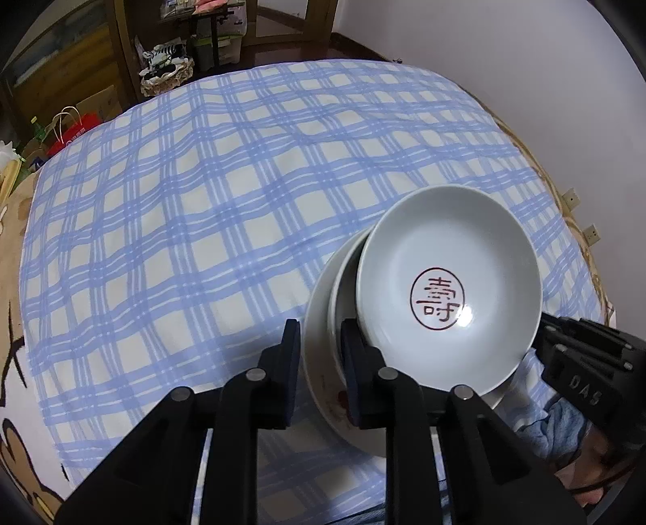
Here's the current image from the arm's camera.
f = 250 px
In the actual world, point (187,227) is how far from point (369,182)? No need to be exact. I get 18 centimetres.
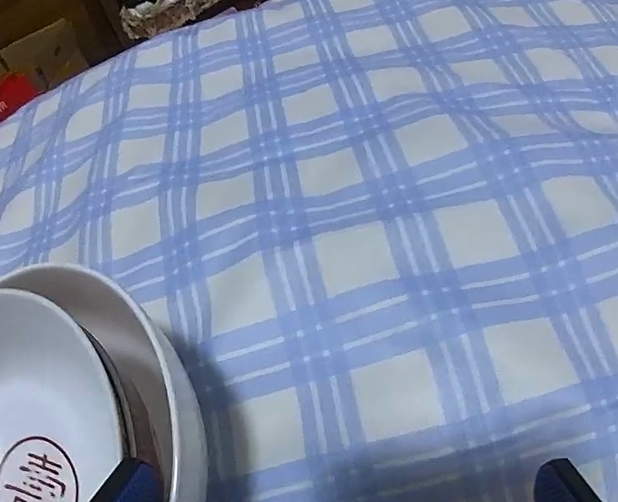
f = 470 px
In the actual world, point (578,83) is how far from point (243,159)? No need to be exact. I get 20 centimetres.
